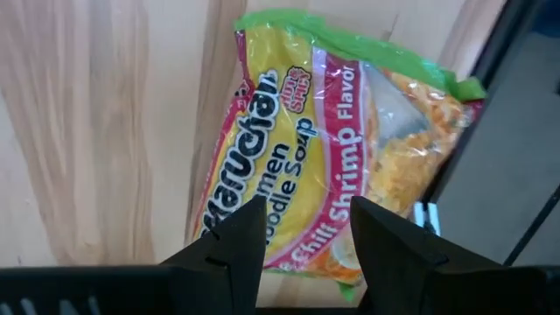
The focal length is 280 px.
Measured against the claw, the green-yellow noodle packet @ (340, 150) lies right.
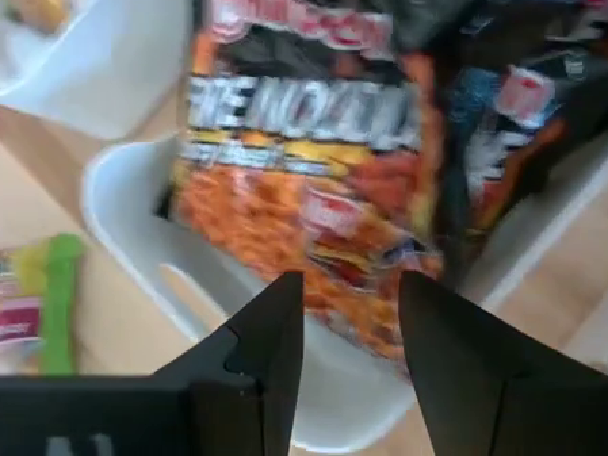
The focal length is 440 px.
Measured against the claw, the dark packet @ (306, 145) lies left.
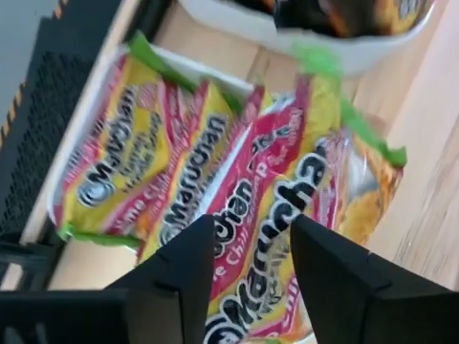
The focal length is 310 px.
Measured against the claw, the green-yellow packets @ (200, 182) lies left.
